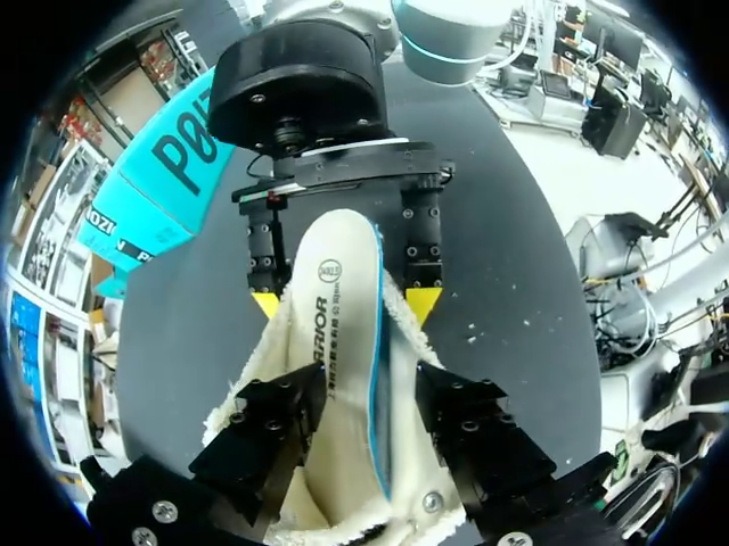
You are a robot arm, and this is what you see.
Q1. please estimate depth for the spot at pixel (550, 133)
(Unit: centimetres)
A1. 119.2 cm

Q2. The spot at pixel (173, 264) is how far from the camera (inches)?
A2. 9.3 in

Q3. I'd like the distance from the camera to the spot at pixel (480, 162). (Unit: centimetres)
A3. 21.3 cm

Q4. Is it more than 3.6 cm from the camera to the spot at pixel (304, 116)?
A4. Yes

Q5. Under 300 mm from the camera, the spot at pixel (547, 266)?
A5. Yes

